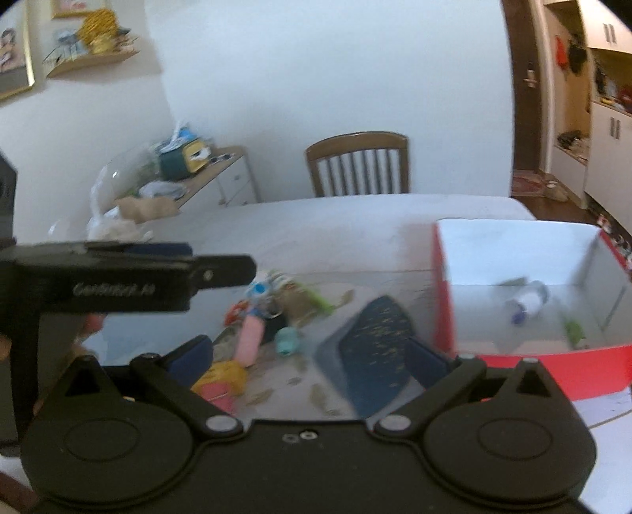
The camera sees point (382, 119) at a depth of 111.6 centimeters.
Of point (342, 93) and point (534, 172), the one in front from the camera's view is point (342, 93).
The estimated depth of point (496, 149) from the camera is 105.6 centimeters.
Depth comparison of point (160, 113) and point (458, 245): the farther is point (160, 113).
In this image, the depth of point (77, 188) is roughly 76.3 centimeters.
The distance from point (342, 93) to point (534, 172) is 248.5 centimeters.
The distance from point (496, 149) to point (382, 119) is 54.5 centimeters.
